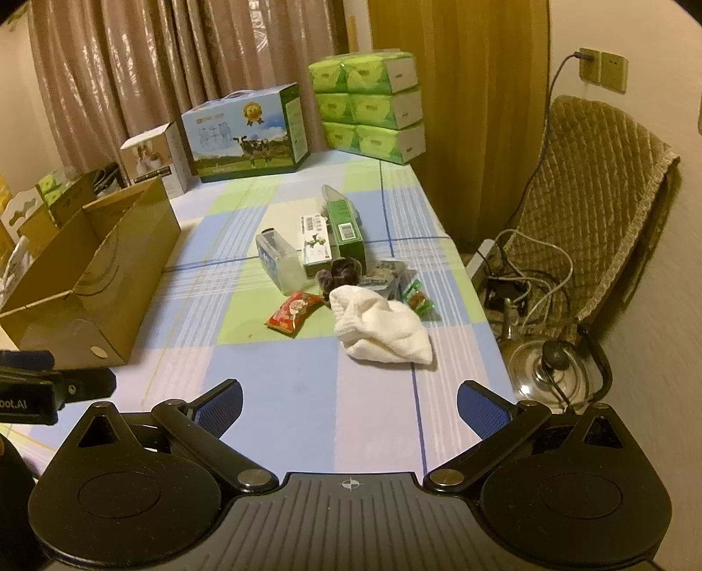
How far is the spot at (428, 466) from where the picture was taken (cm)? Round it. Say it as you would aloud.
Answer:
Twenty-four centimetres.
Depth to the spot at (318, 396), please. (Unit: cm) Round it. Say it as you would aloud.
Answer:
Thirty-one centimetres.
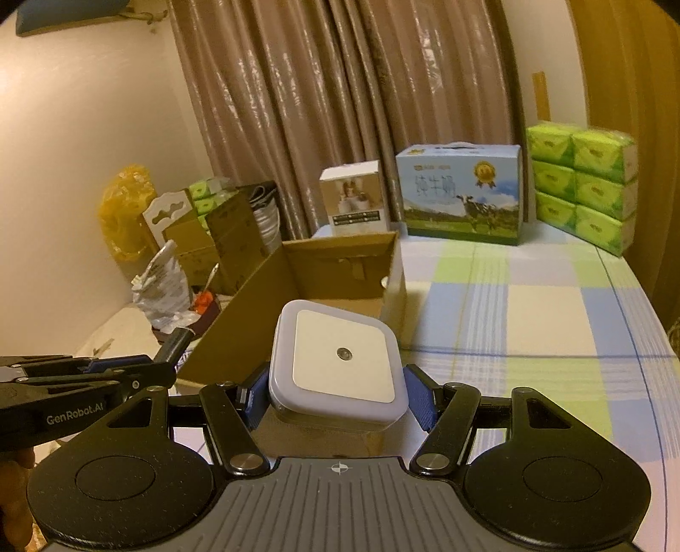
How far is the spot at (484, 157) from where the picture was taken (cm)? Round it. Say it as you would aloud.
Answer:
Fifty-five centimetres.
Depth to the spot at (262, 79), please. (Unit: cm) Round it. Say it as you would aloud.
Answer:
One hundred forty-one centimetres.
